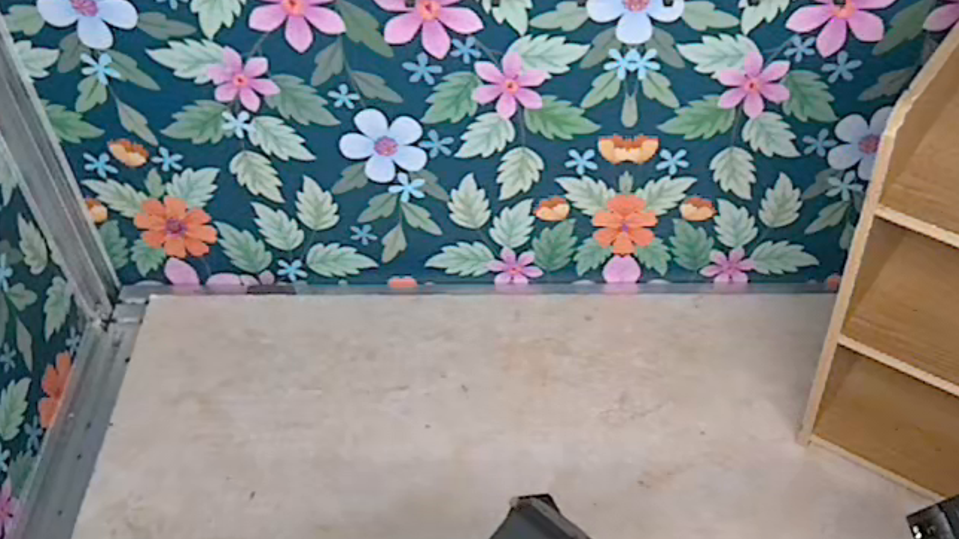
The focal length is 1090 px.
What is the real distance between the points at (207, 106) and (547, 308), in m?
0.41
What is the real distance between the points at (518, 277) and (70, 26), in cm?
51.6
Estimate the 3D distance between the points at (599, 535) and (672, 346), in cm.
24.8
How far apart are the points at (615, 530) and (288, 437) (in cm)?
34.8
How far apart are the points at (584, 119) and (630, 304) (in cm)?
22.5
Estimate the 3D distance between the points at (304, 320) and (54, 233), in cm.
27.8
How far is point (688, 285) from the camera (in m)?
1.26
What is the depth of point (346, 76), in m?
1.06
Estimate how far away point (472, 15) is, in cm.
100.8
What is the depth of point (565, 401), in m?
1.14
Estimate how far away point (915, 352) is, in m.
0.95
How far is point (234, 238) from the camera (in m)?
1.21
